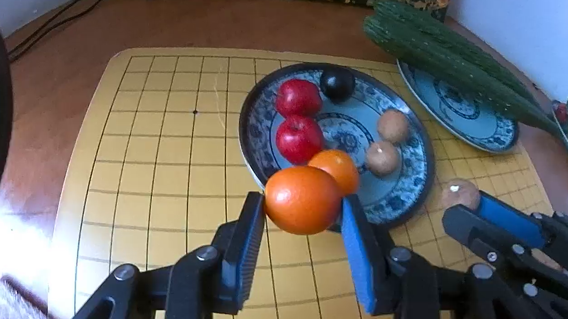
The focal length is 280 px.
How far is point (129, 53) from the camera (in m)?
0.22
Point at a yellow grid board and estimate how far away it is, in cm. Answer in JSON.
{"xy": [156, 170], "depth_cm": 15.9}
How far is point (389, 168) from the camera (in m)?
0.18
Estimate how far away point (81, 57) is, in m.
0.21
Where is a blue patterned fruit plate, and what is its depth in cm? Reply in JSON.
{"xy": [469, 119], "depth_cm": 25.8}
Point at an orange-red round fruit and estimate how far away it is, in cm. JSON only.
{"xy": [302, 199], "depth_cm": 10.8}
